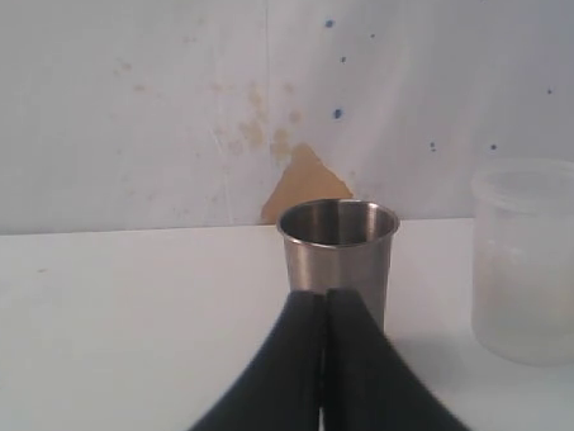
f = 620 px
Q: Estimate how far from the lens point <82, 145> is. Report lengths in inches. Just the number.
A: 28.2
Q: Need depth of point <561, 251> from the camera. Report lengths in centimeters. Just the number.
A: 43.6
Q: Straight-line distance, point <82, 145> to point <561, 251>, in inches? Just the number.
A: 20.5
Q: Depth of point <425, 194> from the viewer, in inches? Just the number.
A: 29.0
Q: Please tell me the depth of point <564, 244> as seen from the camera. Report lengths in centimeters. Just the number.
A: 43.3
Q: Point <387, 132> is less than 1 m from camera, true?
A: yes
